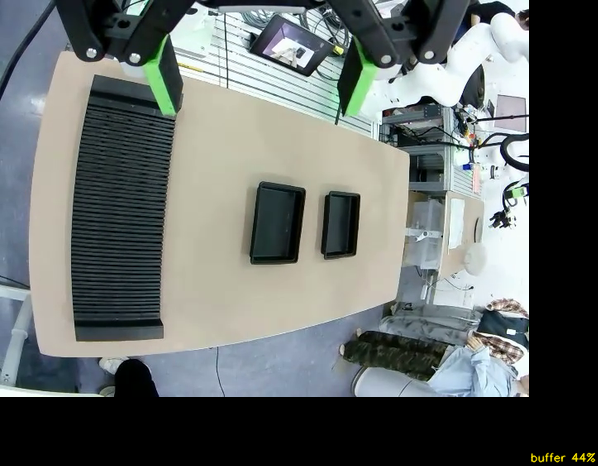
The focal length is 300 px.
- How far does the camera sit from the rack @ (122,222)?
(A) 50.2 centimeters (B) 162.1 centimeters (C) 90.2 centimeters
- A
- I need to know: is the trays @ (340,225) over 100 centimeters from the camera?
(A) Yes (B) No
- B
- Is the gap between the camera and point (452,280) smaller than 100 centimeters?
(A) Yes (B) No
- B
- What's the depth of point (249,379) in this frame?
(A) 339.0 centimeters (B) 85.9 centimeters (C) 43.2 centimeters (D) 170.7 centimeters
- D
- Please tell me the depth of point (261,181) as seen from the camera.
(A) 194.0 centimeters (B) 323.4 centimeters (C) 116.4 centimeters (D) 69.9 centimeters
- D
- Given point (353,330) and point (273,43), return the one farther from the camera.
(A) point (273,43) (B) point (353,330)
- B
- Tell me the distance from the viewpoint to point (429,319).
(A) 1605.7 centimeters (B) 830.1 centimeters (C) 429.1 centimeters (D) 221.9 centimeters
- D
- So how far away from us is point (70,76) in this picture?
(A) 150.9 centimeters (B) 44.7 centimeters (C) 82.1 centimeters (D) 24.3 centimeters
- B
